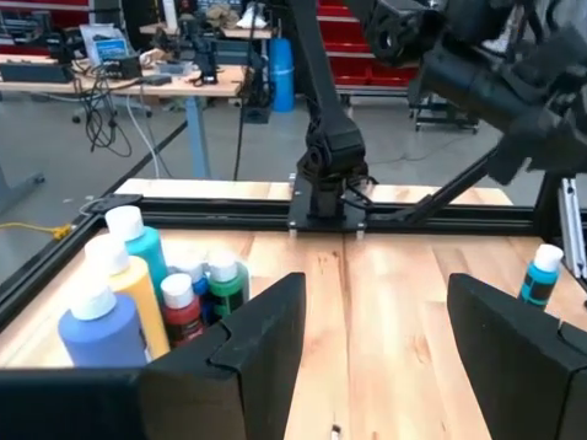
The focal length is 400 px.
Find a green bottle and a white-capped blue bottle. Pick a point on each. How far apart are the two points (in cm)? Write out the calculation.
Green bottle: pixel (226, 282), depth ≈ 40.7 cm
White-capped blue bottle: pixel (543, 271), depth ≈ 45.7 cm
Offset in the image plane ≈ 35.1 cm
Depth offset = 45.7 - 40.7 = 5.0 cm
Straight-line distance = √(offset in the image plane² + depth offset²) = √(35.1² + 5.0²) = 35.5 cm
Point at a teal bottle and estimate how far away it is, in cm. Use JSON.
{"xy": [139, 237], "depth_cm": 35.8}
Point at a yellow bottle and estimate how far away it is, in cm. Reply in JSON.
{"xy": [123, 268], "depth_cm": 31.7}
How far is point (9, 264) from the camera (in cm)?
187.6
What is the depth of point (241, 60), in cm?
201.7
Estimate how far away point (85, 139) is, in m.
3.318
